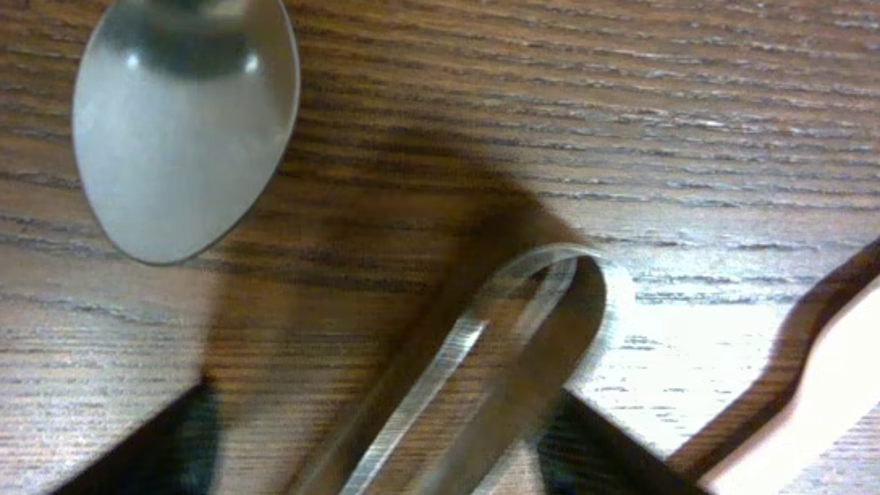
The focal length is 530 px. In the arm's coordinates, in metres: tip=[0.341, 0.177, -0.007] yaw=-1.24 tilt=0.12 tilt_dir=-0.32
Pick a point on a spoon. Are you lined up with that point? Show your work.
Spoon: at (186, 97)
Going straight down, the gripper lands at: (374, 394)
Gap right in the image: about -0.023 m
Gap up in the image: about 0.057 m
Image right, in the arm's axes = (cos(yaw), sin(yaw)) = (cos(-1.24), sin(-1.24)) = (0.325, -0.946)
Image up, in the arm's axes = (-sin(yaw), cos(yaw)) = (0.946, 0.325)
Move = gap right * image right + gap up * image up = -0.023 * (0.325, -0.946) + 0.057 * (0.946, 0.325) = (0.046, 0.040) m
New position = tip + move = (0.341, 0.177) + (0.046, 0.040) = (0.387, 0.217) m
Length of the move = sqrt(0.046^2 + 0.040^2) = 0.061 m
Lined up (within 0.02 m)? 0.061 >= 0.02, so no
